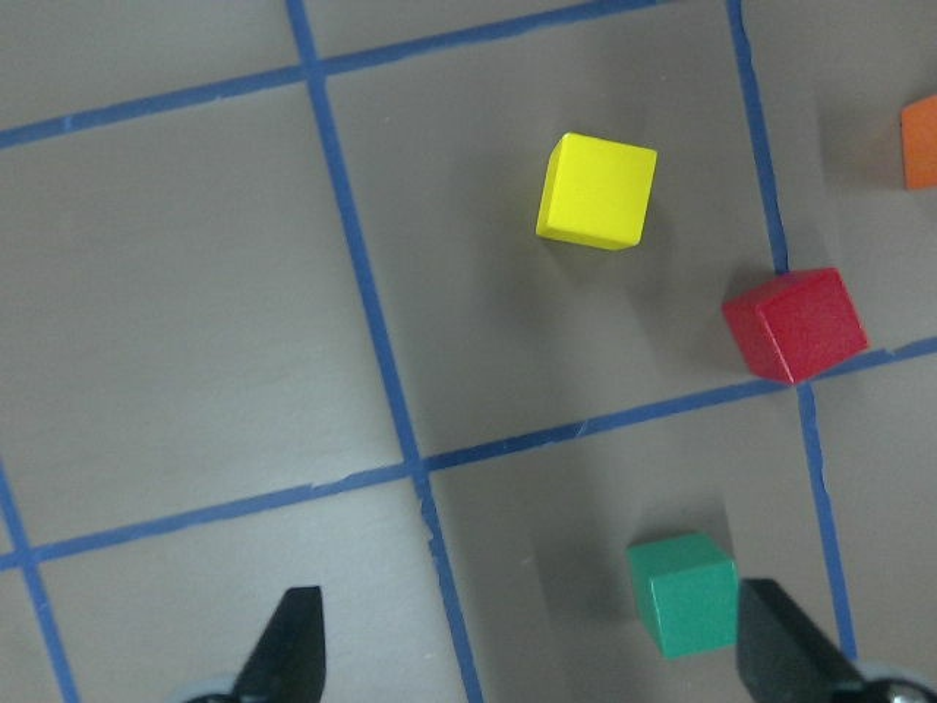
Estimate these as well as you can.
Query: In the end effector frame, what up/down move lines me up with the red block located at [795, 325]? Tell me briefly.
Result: 4.9cm up.
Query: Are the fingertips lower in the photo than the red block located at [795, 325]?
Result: Yep.
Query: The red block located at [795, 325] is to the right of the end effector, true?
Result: yep
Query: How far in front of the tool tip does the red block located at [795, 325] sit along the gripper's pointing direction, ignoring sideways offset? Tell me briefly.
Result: Around 20.8cm to go.
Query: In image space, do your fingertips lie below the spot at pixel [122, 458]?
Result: Yep.
